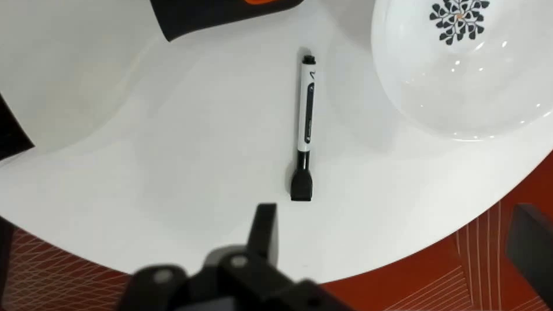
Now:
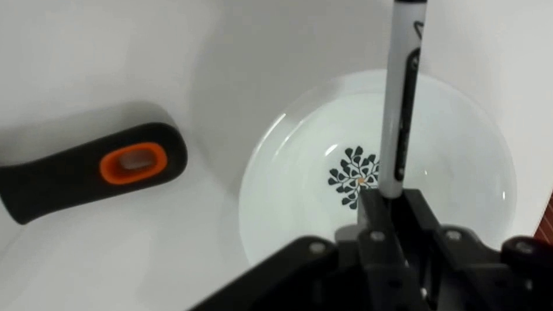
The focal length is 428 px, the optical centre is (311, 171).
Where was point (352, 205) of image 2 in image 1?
[448, 40]
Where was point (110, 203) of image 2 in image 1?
[233, 33]
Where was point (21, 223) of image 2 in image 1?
[168, 40]
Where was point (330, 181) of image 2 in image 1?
[431, 16]
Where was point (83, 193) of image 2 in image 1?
[222, 12]
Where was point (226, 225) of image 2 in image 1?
[332, 59]
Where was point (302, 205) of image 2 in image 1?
[404, 38]
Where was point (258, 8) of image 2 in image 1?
out of view
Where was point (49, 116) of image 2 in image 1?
out of view
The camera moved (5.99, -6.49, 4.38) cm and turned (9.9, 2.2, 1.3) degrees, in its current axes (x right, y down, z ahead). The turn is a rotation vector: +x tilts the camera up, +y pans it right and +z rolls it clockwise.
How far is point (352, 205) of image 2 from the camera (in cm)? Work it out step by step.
In image 1: (448, 40)
Lens distortion: small
With the camera's turn undone = (448, 40) rotated by (-9.9, -2.2, -1.3) degrees = (423, 116)
Shift in y = 116 − 205 = -89 px
Pixels from centre = 116 − 171 = -55 px
Depth = (focal length × move down − pixels from centre × move ahead) / shift = (428 × (-6.49) − (-55) × 4.38) / (-89) = (-2777.72 − (-240.9)) / (-89) = -2536.82 / (-89) = 28.5 cm
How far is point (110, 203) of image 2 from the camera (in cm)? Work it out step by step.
In image 1: (233, 33)
Lens distortion: small
With the camera's turn undone = (233, 33) rotated by (-9.9, -2.2, -1.3) degrees = (217, 112)
Shift in x = 217 − 110 = 107 px
Pixels from centre = 217 − 311 = -94 px
Depth = (focal length × move right − pixels from centre × move ahead) / shift = (428 × 5.99 − (-94) × 4.38) / 107 = (2563.72 − (-411.72)) / 107 = 2975.44 / 107 = 27.8 cm
